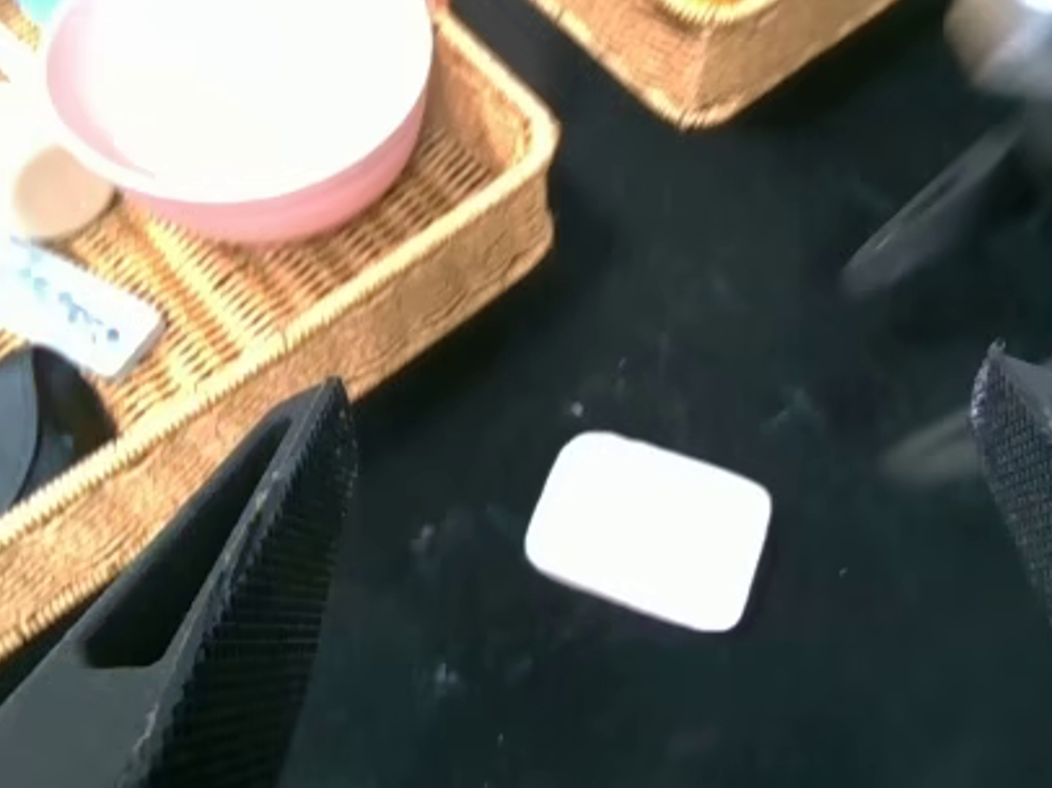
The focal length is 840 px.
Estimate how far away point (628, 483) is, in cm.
34.5
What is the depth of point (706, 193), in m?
0.411
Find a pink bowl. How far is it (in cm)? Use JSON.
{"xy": [234, 71], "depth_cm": 35.7}
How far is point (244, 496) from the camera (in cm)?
9.6
